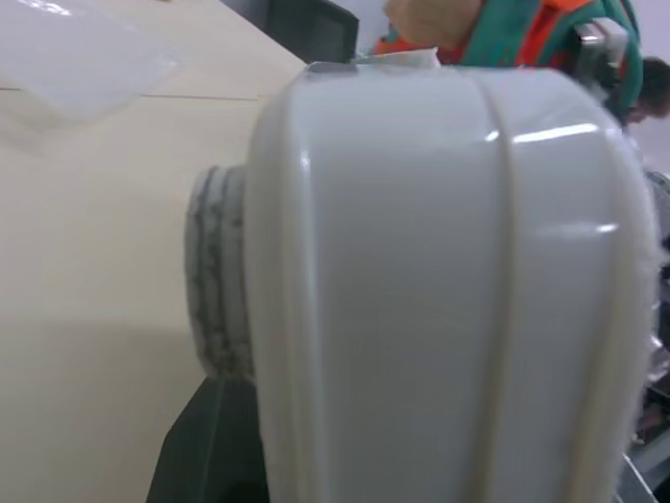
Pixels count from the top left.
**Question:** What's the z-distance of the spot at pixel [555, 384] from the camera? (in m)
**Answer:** 0.051 metres

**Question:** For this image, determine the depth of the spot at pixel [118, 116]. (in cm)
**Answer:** 31.1 centimetres

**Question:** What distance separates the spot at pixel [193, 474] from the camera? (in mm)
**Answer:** 58 millimetres

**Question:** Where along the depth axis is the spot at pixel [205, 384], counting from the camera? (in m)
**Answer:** 0.070 metres

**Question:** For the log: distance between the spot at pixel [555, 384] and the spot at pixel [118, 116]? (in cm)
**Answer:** 31.5 centimetres

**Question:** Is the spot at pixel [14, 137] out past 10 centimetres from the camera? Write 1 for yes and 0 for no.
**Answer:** 1

